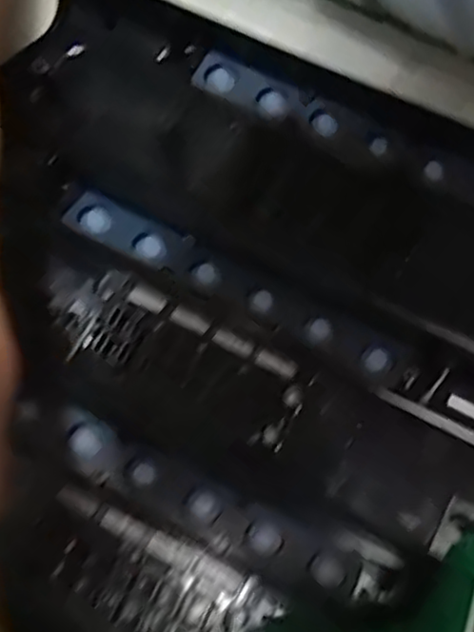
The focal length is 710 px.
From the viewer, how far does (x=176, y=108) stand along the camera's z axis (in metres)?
0.28

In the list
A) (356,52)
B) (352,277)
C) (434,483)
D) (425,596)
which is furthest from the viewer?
(356,52)

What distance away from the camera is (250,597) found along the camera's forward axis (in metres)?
0.21

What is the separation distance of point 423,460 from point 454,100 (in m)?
0.14

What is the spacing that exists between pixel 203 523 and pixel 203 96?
0.518 feet

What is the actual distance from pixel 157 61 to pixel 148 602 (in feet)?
0.65

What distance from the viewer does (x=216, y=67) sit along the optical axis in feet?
0.91

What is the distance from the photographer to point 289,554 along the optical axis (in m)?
0.22

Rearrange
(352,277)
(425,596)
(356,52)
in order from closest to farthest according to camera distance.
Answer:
(425,596), (352,277), (356,52)

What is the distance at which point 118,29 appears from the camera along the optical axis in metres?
0.28

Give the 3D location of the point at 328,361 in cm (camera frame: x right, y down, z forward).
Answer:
(3.1, 1.5, 23.9)

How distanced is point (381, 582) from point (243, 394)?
0.07 metres

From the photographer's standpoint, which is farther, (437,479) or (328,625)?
(437,479)

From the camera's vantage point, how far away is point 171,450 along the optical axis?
23.3cm

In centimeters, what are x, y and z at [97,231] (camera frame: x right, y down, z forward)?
(-4.8, -2.9, 25.7)

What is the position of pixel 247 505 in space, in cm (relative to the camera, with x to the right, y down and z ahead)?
(0.4, 6.1, 22.5)

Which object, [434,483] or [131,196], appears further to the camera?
[131,196]

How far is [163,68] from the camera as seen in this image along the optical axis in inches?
11.29

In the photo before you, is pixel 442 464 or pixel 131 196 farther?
pixel 131 196

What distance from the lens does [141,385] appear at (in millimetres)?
240

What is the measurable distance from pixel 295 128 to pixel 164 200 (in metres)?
0.06

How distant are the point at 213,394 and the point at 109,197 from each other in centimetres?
8.0

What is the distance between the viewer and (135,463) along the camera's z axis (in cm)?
23.1
